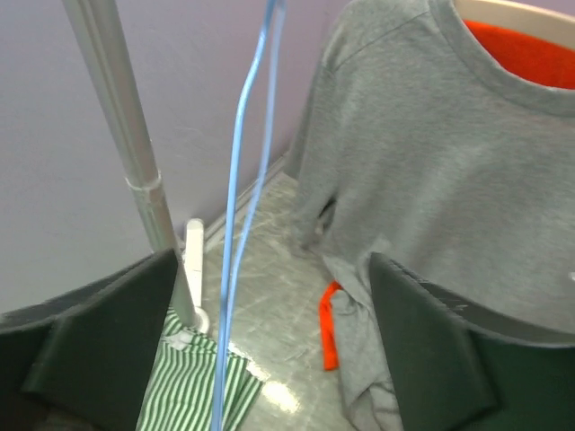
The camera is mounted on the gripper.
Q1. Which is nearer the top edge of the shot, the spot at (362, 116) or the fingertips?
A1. The spot at (362, 116)

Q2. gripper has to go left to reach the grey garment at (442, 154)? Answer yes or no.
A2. No

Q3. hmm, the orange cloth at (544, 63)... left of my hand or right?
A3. right

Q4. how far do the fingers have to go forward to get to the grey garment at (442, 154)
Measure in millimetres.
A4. 177

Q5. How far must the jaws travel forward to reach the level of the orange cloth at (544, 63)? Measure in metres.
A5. 0.157

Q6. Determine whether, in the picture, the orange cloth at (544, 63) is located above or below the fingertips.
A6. Above

